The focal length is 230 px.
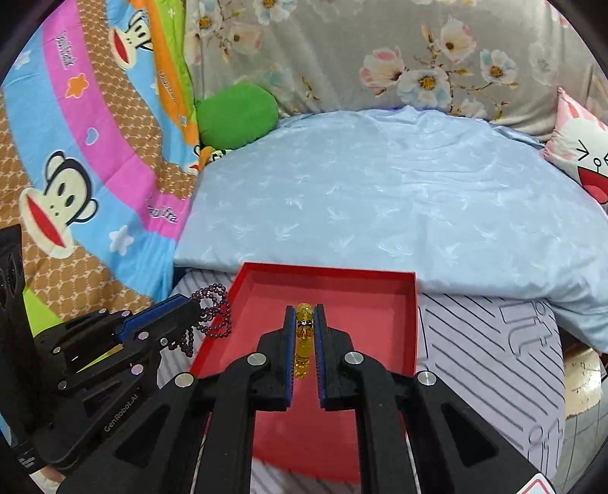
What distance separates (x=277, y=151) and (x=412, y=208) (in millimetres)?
465

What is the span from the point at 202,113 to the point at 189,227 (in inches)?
22.59

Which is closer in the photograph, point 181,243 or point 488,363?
point 488,363

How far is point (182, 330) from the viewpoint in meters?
0.128

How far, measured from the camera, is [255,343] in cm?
29.7

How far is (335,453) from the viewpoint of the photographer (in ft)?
0.589

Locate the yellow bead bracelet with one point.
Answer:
(304, 323)

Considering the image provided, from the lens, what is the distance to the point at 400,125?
67.2 cm

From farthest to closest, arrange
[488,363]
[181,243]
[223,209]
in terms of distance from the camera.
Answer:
[223,209]
[181,243]
[488,363]

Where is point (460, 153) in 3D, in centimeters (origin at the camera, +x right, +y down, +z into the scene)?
(43.0, -28.4, 50.2)

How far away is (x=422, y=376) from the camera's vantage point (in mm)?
61

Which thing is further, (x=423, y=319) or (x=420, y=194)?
(x=420, y=194)

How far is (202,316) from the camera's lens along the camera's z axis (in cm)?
15.0

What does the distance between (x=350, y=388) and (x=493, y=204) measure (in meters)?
0.469

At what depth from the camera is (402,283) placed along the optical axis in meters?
0.283

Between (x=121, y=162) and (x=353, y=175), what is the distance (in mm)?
548

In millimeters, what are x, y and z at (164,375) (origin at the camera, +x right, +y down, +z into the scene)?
(-213, 181, 275)

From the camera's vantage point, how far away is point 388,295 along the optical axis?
301 millimetres
